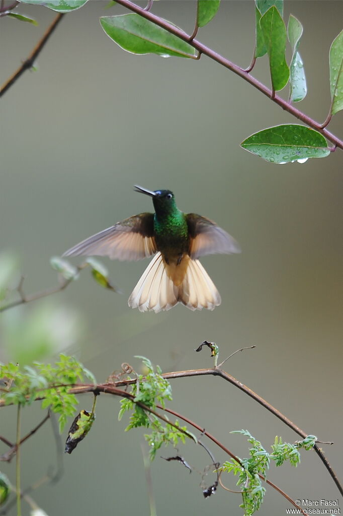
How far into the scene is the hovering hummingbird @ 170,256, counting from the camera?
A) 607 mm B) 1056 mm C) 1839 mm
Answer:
A)
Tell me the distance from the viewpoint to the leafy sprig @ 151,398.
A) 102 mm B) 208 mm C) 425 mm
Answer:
C)
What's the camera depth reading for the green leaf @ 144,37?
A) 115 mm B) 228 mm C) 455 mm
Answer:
C)
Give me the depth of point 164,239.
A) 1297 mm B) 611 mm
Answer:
B)
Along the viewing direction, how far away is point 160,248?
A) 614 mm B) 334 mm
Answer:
A)
